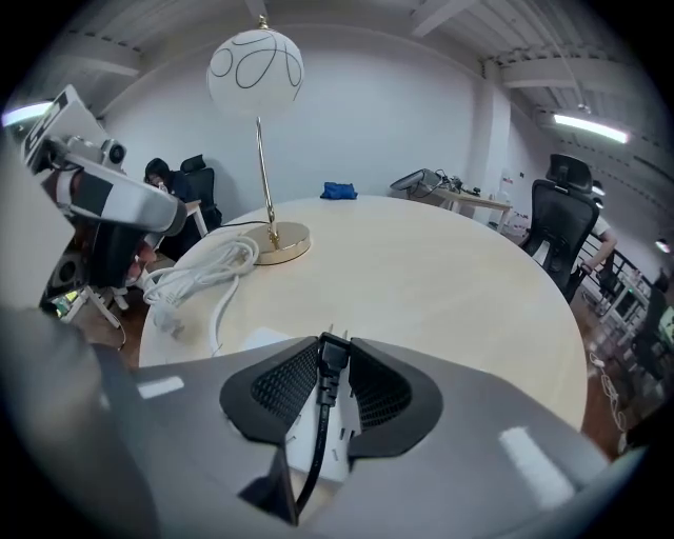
### Judging from the image, how far is the point at (x=295, y=319) from the table near (x=452, y=274)? Roughly is fine. Tell me briefly.
Looks like 26 centimetres.

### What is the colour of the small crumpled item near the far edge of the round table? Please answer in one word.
Blue

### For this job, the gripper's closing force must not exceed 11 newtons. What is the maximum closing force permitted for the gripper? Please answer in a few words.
11 newtons

### Is it the point at (x=349, y=192) or the table near (x=452, y=274) that's farther from the camera? Tell me briefly.
The point at (x=349, y=192) is more distant.

### How far from the camera would you say the black plug near (x=328, y=364) is? Roughly is fine. Tell me briefly.
The camera is 10 centimetres from the black plug near (x=328, y=364).

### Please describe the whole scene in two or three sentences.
The wide-angle view shows a gripper holding a plug at a round, light-coloured table, with a lamp and a coiled cable on its left side. Another piece of robotic or gripper equipment is visible at the left edge. Behind the table is an indoor workspace with office chairs, other tables, ceiling lights and a few people.

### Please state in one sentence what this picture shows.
A gripper holds a plug with a cable above a round table on which a lamp stands.

